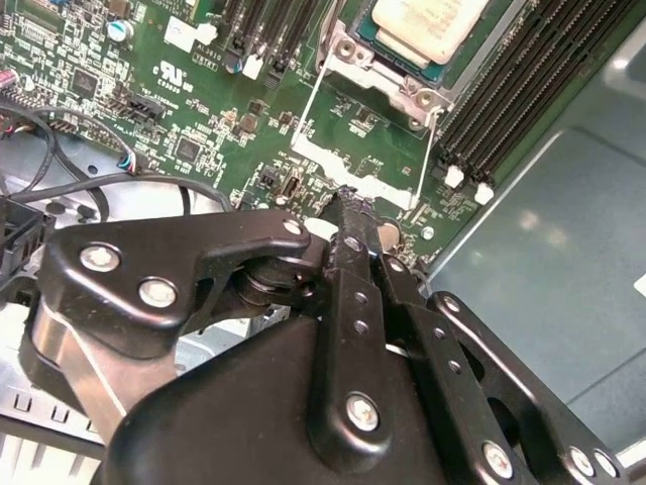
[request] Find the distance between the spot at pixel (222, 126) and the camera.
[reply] 8.4 inches
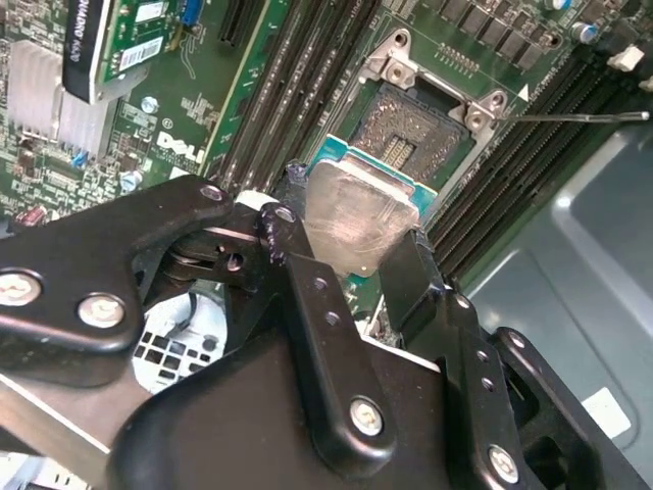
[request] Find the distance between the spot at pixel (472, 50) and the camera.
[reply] 7.2 inches
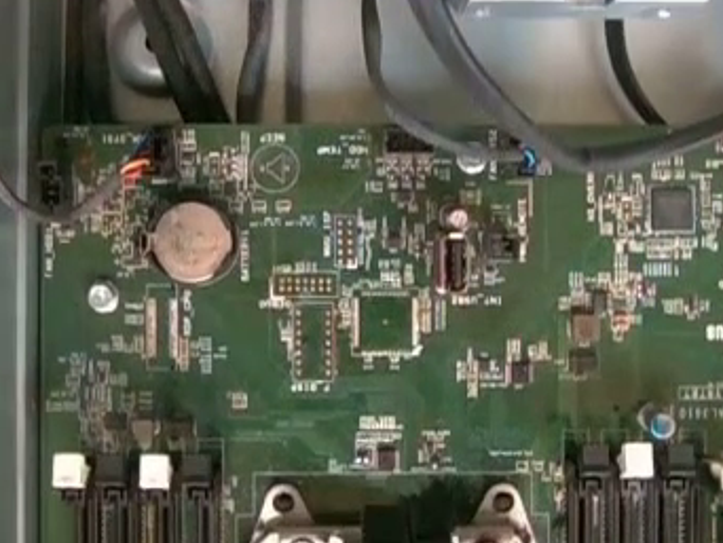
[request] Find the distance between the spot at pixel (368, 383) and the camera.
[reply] 8.5 inches
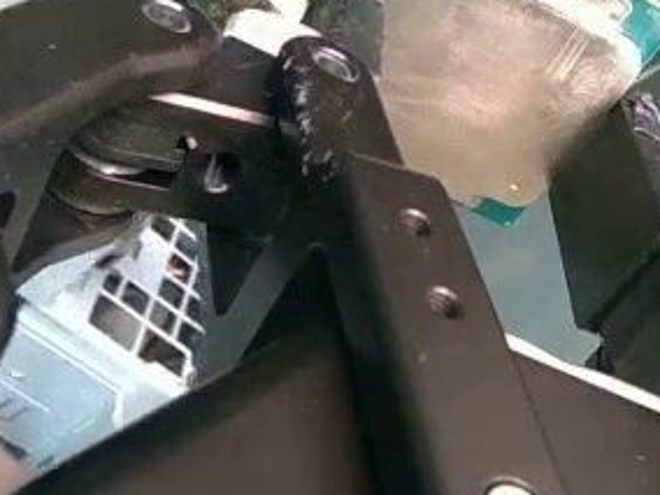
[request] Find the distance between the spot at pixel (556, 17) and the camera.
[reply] 5.3 inches
